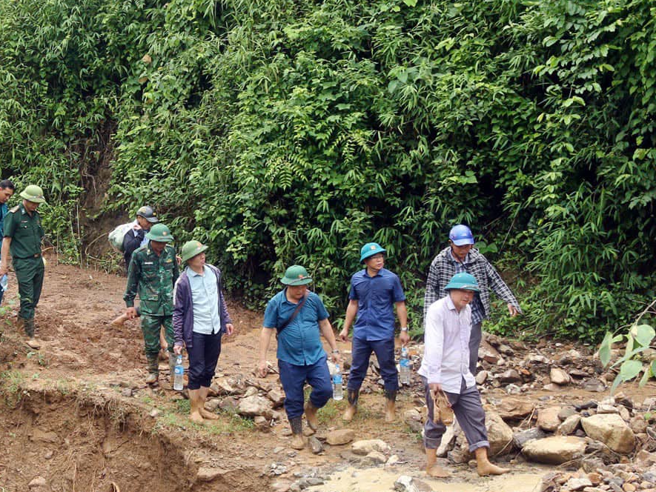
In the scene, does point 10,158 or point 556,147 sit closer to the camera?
point 556,147

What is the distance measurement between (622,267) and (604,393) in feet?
4.72

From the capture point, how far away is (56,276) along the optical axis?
470 inches

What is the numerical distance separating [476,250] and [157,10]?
19.2 ft

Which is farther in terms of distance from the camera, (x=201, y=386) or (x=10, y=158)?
(x=10, y=158)

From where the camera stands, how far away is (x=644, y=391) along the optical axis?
8522 mm

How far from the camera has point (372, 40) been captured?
36.0ft

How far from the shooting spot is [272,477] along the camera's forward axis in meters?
8.11

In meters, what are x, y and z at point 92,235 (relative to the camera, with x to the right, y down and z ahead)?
(-3.09, -0.13, 12.69)

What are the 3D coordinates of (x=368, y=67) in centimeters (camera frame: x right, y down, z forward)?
(40, -190, 1073)

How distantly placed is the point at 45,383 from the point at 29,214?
1.70 metres

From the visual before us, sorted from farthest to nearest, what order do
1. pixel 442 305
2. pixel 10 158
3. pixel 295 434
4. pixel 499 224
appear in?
1. pixel 10 158
2. pixel 499 224
3. pixel 295 434
4. pixel 442 305

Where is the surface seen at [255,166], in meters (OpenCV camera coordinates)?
(-0.79, -0.85, 10.58)

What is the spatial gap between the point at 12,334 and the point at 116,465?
1987 mm

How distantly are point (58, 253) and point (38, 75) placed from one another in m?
2.65

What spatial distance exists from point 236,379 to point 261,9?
4449 mm

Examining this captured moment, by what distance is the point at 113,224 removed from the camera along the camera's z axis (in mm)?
12624

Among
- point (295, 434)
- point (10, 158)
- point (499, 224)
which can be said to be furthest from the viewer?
point (10, 158)

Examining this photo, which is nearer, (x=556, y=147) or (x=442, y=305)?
(x=442, y=305)

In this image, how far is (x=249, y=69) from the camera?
11175 mm

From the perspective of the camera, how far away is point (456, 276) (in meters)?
7.33

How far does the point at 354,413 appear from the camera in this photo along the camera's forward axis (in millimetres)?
9003

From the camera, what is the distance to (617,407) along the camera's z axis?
314 inches
